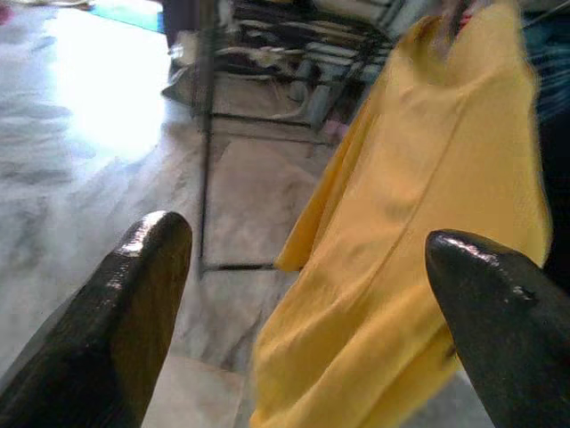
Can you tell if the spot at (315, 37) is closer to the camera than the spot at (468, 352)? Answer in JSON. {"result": false}
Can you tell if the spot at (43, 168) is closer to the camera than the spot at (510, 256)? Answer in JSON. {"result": false}
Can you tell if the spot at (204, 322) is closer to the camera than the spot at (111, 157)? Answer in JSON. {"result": true}
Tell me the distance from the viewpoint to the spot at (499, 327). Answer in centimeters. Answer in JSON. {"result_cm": 6.9}
